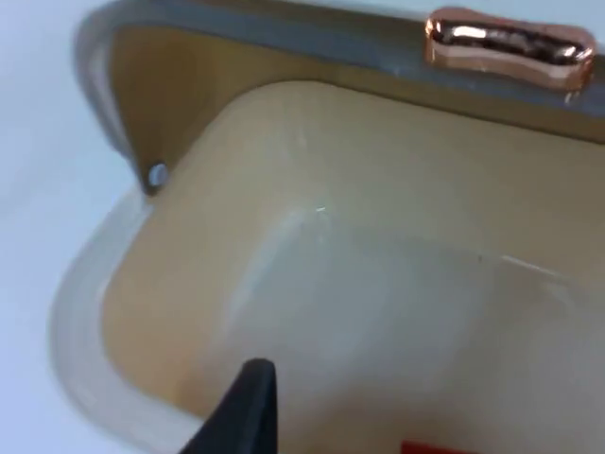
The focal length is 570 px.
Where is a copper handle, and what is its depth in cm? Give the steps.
Position in the image: (546, 56)
Edges: (425, 34), (592, 62)
Apparent size = sqrt((592 - 425)**2 + (62 - 34)**2) = 169 px
Real size ~ 4.3 cm
Distance = focal length * real size / apparent size = 570 * 4.3 / 169 = 14.5 cm
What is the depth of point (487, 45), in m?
0.15
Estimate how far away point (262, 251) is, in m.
0.44
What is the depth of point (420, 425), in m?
0.35
